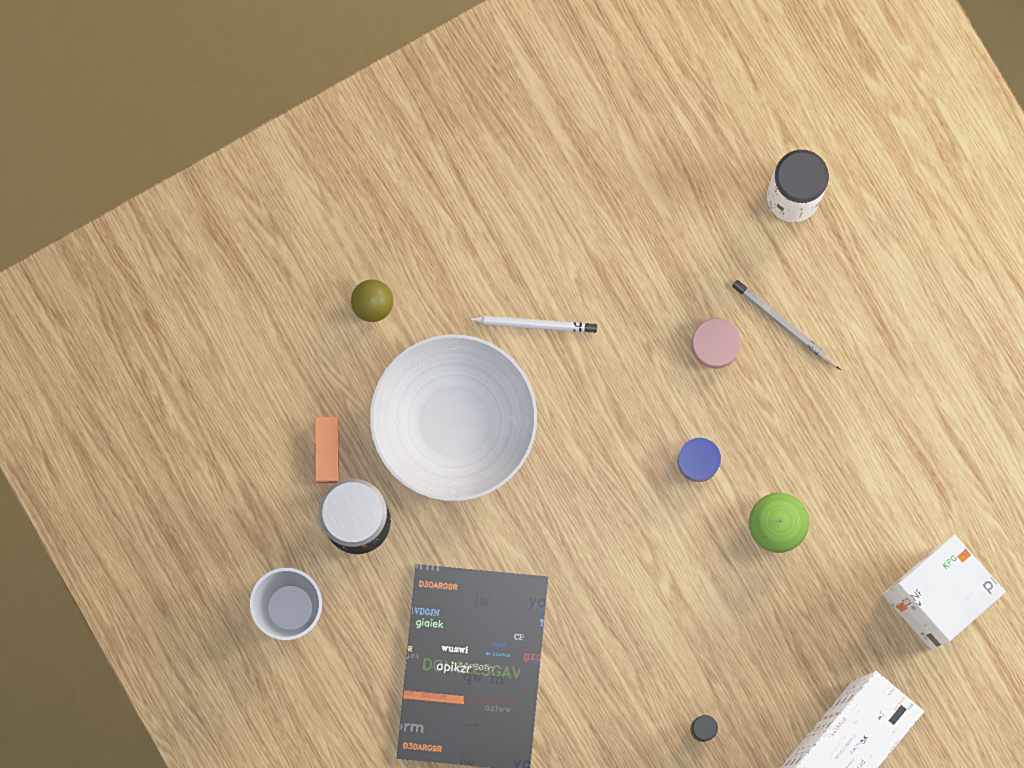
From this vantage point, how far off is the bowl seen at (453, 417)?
Roughly 402 cm.
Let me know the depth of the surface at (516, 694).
Roughly 398 cm.
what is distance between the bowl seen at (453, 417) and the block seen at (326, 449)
Roughly 13 cm.
